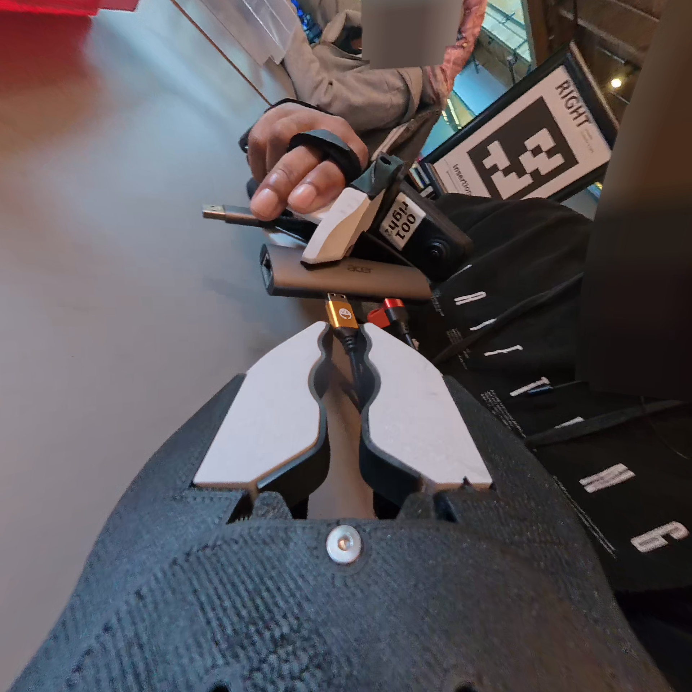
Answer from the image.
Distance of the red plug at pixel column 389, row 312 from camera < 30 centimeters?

Yes

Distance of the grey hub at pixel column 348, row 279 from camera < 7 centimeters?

No

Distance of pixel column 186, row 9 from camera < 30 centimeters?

No

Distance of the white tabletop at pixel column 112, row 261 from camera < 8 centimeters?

No

